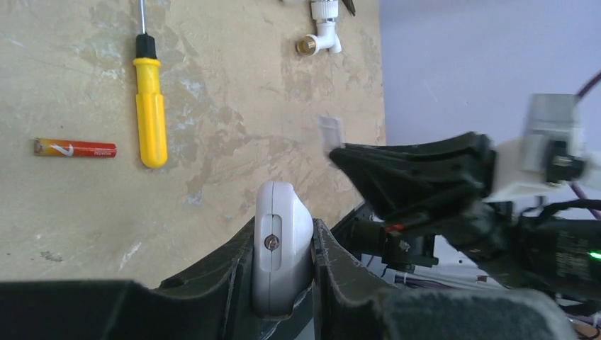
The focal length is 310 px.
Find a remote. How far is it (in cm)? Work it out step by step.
Pixel: (282, 205)
Edge pixels: (280, 319), (286, 182)
Size in pixels = sqrt((286 - 280)^2 + (319 - 182)^2) = 137 px
Physical size: about 4.7 cm
Distance from the camera = focal length * physical size / size in pixels = 310 * 4.7 / 137 = 10.6 cm
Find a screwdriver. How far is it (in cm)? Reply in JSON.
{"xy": [150, 106], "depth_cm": 22.7}
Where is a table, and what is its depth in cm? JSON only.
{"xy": [227, 106], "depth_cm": 31.1}
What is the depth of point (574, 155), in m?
0.18
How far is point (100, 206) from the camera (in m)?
0.21
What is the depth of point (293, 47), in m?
0.40
